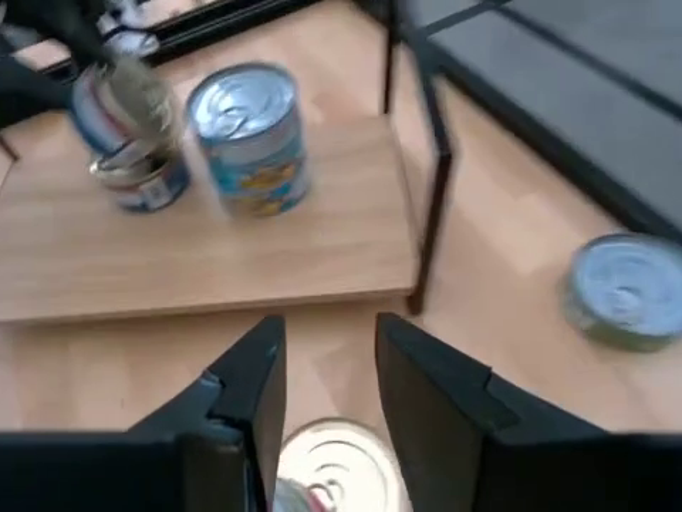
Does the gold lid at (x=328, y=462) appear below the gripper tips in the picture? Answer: yes
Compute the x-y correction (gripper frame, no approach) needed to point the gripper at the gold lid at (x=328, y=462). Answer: 0.017 meters right, then 0.168 meters down
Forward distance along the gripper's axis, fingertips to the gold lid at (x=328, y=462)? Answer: 0.129 meters
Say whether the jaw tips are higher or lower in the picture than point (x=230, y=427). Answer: higher
